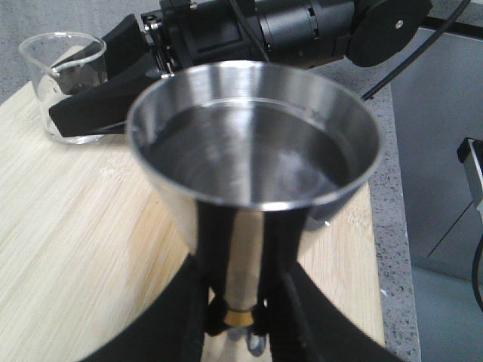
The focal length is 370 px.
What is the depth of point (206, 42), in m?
0.24
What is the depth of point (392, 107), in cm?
37.5
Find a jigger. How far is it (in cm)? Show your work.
Location: (253, 151)
Edge pixels: (241, 61), (242, 329)
Span in pixels = √((242 - 241)² + (329 - 61)²) = 268 px
Real span ≈ 7.5 cm
Distance from the camera = focal length × real span / span in pixels = 370 × 7.5 / 268 = 10.4 cm
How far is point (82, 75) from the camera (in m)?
0.23
